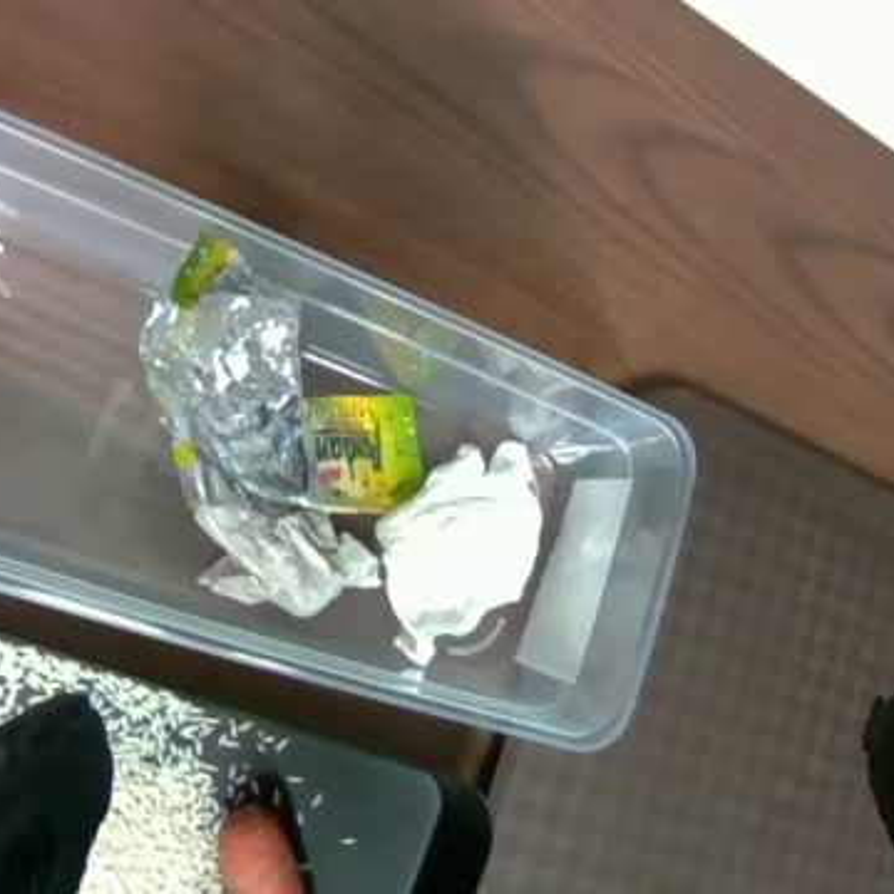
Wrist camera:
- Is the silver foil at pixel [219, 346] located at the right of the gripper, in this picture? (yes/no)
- No.
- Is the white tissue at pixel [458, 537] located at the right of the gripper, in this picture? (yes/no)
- No.
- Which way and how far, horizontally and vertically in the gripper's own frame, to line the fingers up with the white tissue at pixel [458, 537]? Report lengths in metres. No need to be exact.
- You'd move 0.01 m to the left and 0.12 m down.
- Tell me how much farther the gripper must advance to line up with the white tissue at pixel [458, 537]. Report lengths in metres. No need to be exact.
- Estimated 0.23 m.
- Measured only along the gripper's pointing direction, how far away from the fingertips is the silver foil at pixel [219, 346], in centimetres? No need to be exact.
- 19 cm in the pointing direction.
